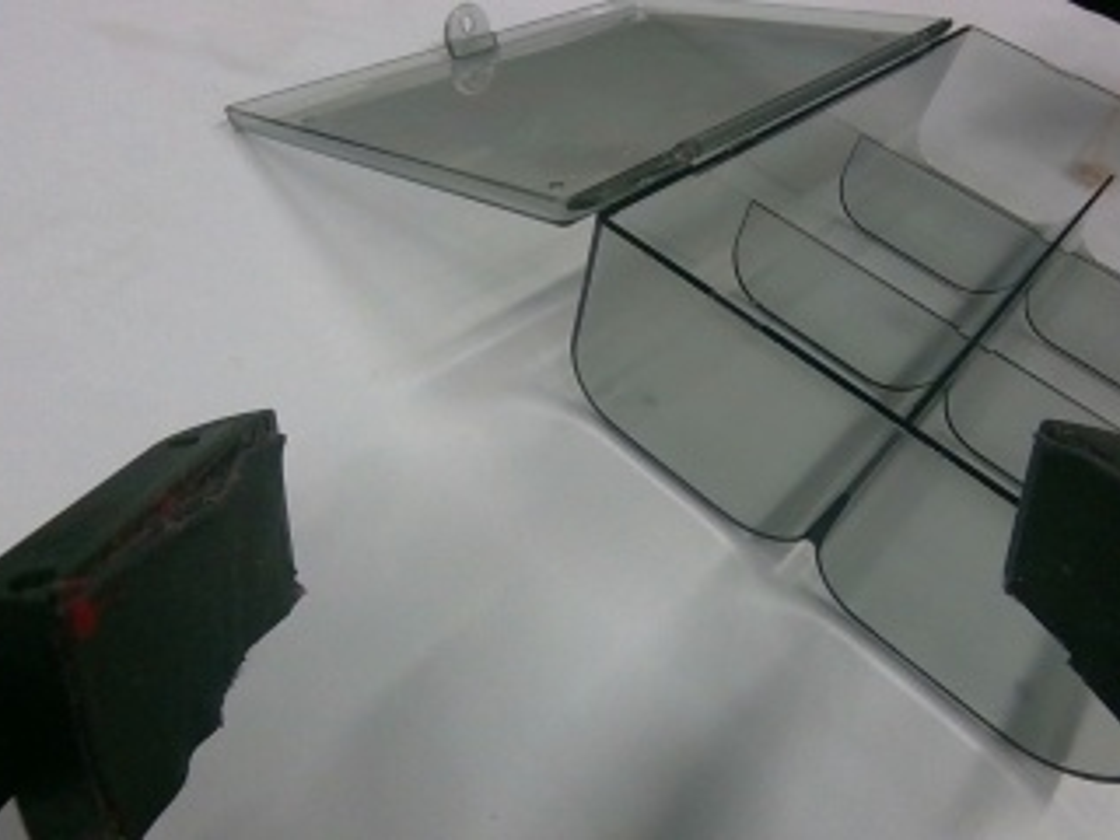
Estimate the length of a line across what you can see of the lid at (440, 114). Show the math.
Physical size: about 15.1 cm
Edge pixels: (232, 119), (810, 107)
Apparent size = sqrt((810 - 232)^2 + (119 - 107)^2) = 578 px
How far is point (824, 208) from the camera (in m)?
0.219
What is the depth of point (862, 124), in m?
0.206
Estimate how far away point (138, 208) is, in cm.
17.7
